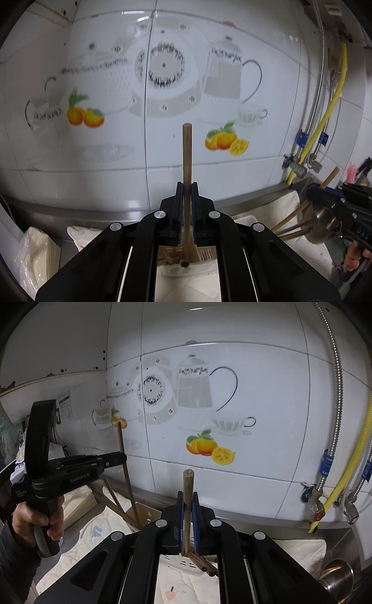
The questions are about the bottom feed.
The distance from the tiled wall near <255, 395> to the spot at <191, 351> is 13.8 centimetres.
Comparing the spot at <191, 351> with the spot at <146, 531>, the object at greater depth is the spot at <191, 351>.
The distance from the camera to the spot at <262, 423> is 21.6 centimetres.
